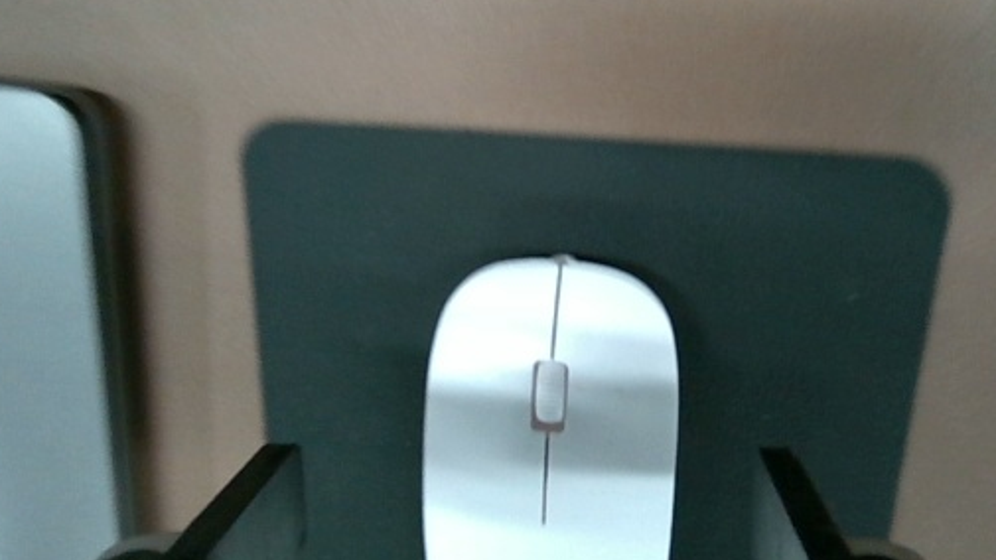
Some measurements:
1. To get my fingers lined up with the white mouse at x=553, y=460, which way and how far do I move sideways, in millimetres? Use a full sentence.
The lateral offset of the white mouse at x=553, y=460 from the gripper fingertips is 5 millimetres to the right.
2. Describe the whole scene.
The camera looks down at a tan surface where a white mouse sits on a dark pad with rounded corners. Part of a flat, silver-grey object with a dark edge shows on the left. The gripper's two dark fingers reach in from the bottom, one on each side of the mouse.
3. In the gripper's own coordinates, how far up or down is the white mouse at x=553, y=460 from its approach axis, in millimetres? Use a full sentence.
Relative to where the jaws point in the wrist view, the white mouse at x=553, y=460 is 3 millimetres up.
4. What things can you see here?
I can see a computer mouse, a mouse pad, part of a flat silver-grey object, and two gripper fingers, all over a tan surface.
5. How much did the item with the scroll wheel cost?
The photo doesn't show what it cost, so I can't tell.
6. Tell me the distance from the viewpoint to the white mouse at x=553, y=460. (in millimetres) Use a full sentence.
As far as I can tell, the white mouse at x=553, y=460 is 172 millimetres from the camera.
